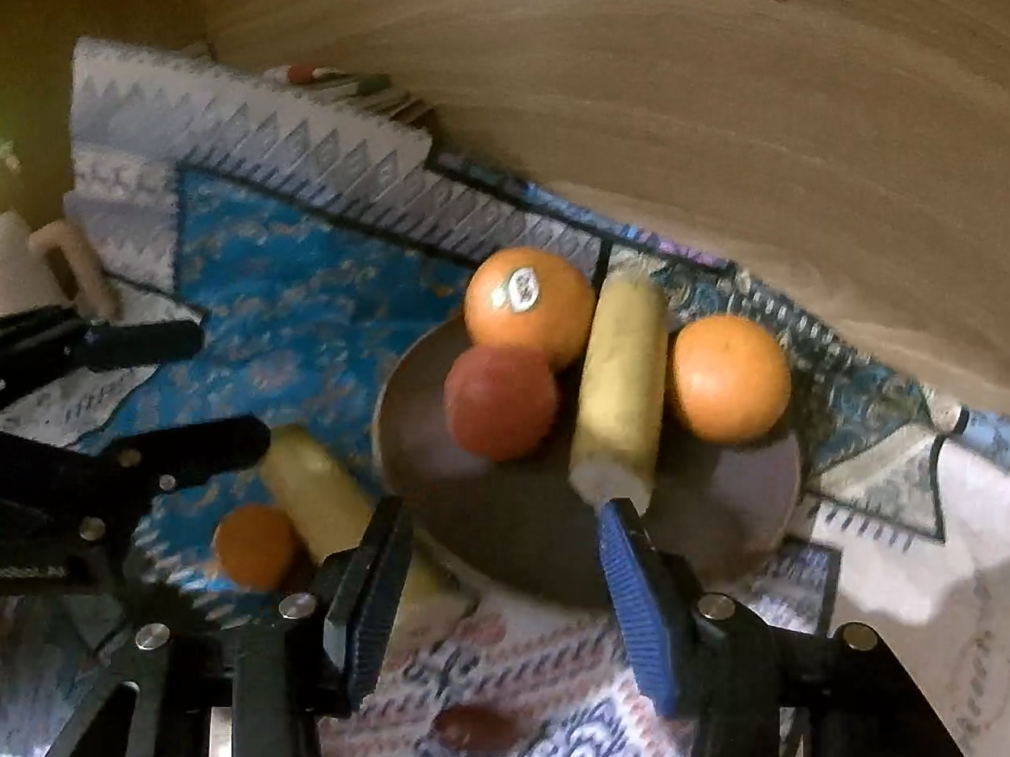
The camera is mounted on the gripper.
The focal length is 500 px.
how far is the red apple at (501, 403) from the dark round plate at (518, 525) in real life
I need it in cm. Straight line: 5 centimetres.
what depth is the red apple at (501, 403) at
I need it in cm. Somewhere near 19 centimetres.
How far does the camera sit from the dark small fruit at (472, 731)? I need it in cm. It's roughly 14 centimetres from the lens.
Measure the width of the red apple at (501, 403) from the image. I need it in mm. Approximately 48 millimetres.
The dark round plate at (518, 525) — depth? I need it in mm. About 193 millimetres from the camera.
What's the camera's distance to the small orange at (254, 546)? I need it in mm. Roughly 174 millimetres.
